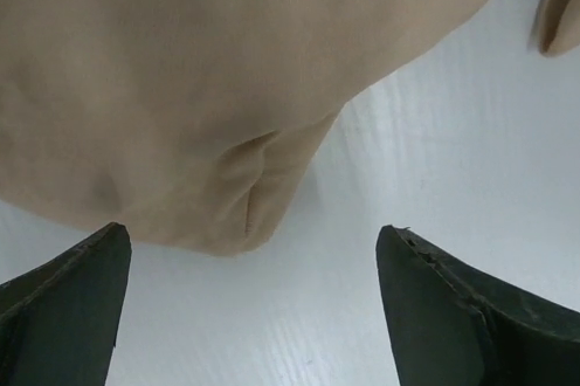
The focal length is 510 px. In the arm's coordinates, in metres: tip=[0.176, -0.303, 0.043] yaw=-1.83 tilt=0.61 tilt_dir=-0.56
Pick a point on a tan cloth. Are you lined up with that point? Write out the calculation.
Tan cloth: at (110, 50)
Going straight down, the gripper lands at: (243, 207)
Offset right in the image ~ -0.041 m
Offset up in the image ~ 0.052 m
Image right, in the arm's axes = (cos(yaw), sin(yaw)) = (cos(-1.83), sin(-1.83)) = (-0.256, -0.967)
Image up, in the arm's axes = (-sin(yaw), cos(yaw)) = (0.967, -0.256)
Move = offset right * image right + offset up * image up = -0.041 * (-0.256, -0.967) + 0.052 * (0.967, -0.256) = (0.061, 0.026) m
New position = tip + move = (0.176, -0.303) + (0.061, 0.026) = (0.237, -0.277) m
Length of the move = sqrt(0.061**2 + 0.026**2) = 0.066 m
Lined up (within 0.02 m)? 0.066 >= 0.02, so no
